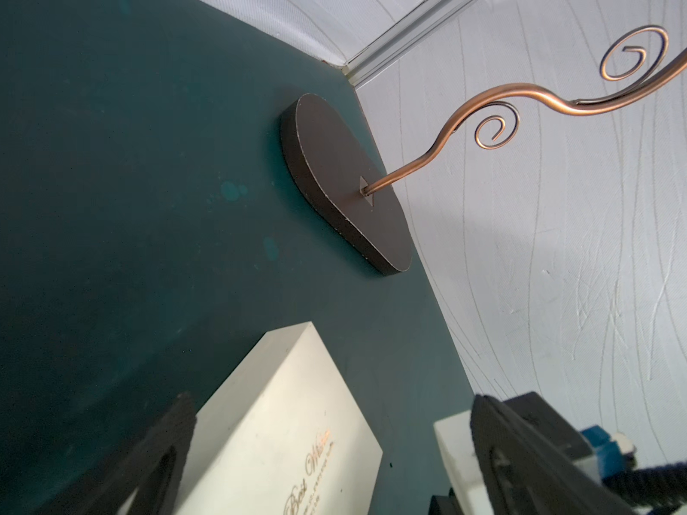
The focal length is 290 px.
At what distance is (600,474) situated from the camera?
0.370ft

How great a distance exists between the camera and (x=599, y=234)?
15.91 inches

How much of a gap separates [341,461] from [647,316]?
1.599 feet

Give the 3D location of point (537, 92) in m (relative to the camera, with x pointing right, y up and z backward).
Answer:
(0.144, 0.116, -0.217)

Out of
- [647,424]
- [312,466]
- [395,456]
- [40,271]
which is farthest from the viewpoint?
[647,424]

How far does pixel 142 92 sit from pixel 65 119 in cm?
4.2

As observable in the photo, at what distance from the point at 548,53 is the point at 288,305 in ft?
1.51

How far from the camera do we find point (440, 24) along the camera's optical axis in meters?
0.43

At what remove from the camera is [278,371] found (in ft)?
0.41

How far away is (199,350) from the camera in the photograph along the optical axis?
132 mm

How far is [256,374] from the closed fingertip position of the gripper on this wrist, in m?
0.05

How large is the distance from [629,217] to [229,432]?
514 millimetres

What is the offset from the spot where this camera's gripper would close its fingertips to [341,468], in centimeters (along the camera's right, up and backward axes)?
(0.2, -4.6, -4.4)

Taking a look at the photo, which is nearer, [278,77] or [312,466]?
[312,466]

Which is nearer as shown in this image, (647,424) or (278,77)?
(278,77)

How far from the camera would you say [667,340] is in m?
0.40

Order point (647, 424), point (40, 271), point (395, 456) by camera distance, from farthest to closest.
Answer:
point (647, 424), point (395, 456), point (40, 271)

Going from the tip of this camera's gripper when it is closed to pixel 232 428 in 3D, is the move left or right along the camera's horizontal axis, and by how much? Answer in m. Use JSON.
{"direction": "left", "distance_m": 0.038}

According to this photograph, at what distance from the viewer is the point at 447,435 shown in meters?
0.12

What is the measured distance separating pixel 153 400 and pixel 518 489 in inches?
5.00

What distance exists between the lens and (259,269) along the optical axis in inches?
6.87

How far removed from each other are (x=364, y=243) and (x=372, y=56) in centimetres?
33.3

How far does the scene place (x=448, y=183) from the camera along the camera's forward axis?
0.47m

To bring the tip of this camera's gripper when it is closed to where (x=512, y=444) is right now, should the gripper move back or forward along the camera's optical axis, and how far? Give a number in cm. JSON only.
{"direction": "back", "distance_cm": 1.8}

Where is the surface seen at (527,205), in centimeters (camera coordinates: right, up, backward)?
(27.2, 7.2, -43.2)

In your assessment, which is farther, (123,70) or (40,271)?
(123,70)

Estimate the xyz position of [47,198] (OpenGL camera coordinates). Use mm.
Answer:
(-107, 20, -100)
